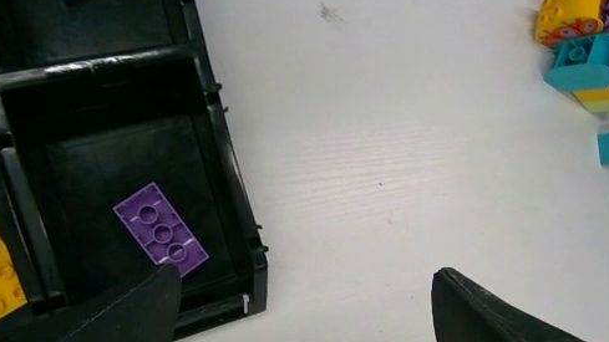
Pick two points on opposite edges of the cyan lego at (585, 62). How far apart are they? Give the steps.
Real span ≈ 4.6 cm
Edges: (582, 36), (589, 88)
Span in pixels = √((589 - 582)² + (88 - 36)²) = 52 px
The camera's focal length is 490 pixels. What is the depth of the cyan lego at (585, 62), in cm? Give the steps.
Depth = focal length × real span / span in pixels = 490 × 4.6 / 52 = 43.3 cm
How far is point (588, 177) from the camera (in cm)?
48.0
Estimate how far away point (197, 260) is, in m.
0.334
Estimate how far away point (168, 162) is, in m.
0.347
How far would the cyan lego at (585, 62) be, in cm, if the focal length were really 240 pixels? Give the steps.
Depth = focal length × real span / span in pixels = 240 × 4.6 / 52 = 21.2 cm
